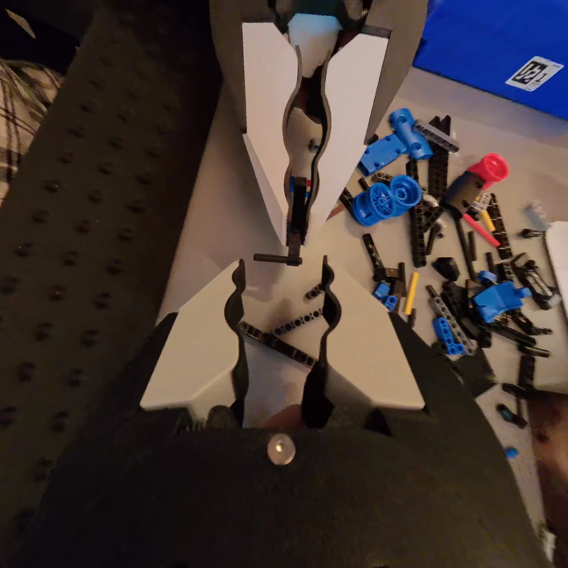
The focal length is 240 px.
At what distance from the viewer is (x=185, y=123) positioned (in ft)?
0.591

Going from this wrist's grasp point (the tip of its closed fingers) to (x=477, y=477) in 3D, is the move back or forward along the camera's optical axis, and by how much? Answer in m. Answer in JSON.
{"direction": "back", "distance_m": 0.104}

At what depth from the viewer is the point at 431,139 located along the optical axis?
243mm

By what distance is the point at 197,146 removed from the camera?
0.612 ft

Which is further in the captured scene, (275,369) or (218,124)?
(218,124)

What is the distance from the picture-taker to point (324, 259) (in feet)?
0.465

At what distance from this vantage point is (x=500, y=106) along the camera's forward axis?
0.301 metres

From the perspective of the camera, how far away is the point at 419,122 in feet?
0.776

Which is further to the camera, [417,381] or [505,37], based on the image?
[505,37]

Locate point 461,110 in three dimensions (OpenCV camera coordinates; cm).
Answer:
(21.1, -20.5, 28.3)

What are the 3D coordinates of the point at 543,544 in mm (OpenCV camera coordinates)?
(198, 198, 181)

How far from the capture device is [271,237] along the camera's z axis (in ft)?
0.637

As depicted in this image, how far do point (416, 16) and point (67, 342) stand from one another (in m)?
0.230

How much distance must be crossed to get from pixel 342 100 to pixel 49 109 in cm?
18.9

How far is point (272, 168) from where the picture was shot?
12.6cm

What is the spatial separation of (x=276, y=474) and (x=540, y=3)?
0.404m

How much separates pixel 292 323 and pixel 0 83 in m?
0.267

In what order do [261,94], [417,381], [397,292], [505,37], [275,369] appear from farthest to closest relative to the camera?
[505,37] → [397,292] → [275,369] → [261,94] → [417,381]

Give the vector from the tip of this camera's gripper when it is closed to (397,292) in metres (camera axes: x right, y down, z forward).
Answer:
(0.094, 0.022, 0.047)

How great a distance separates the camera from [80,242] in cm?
14.4

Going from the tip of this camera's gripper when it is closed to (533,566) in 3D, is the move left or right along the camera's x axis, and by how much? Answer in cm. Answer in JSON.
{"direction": "right", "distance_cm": 4.0}

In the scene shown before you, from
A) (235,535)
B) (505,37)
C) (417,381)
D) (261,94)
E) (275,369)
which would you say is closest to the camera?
(235,535)

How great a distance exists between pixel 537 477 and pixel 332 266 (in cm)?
25.8

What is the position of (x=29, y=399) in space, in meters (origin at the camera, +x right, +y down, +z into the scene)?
(-0.131, 0.059, 0.123)

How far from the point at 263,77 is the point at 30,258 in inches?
6.30

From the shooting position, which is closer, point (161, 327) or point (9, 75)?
point (161, 327)

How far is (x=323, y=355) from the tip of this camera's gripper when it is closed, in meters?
0.085
